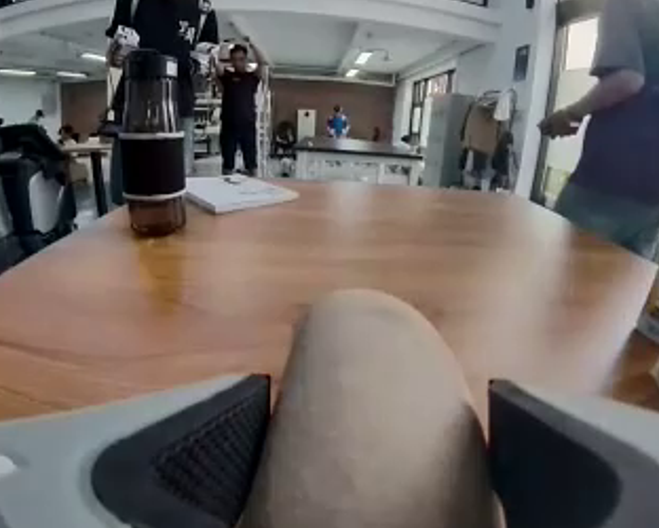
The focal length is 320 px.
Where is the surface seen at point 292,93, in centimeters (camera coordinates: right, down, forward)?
(-85.5, -350.9, 612.9)

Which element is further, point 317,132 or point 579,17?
point 317,132

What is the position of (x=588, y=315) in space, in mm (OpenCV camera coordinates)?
(276, 65, 281)

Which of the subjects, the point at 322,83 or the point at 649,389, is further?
the point at 322,83

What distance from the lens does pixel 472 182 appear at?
392.3cm

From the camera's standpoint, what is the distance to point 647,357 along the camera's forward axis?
20.7 centimetres

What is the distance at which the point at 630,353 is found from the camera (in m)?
0.216

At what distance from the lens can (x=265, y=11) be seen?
10.800 ft

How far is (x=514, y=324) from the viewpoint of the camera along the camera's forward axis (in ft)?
0.911

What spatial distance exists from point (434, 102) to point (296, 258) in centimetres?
540.0

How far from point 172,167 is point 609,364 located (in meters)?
0.542

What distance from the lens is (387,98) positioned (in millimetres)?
6039

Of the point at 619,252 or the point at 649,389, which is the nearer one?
the point at 649,389

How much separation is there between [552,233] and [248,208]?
1.961 ft

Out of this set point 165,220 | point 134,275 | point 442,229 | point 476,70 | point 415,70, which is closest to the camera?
point 134,275

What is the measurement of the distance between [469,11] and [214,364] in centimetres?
489.7

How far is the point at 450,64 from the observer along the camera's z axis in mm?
4924

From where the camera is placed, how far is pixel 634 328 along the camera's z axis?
0.819 feet

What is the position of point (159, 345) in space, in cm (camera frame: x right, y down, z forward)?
(-13.4, 6.5, 24.3)

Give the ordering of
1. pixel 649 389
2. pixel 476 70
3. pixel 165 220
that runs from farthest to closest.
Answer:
pixel 476 70 > pixel 165 220 > pixel 649 389

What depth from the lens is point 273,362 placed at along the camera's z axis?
237 mm

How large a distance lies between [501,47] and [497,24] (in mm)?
377

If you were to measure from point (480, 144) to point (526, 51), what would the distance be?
51.61 inches
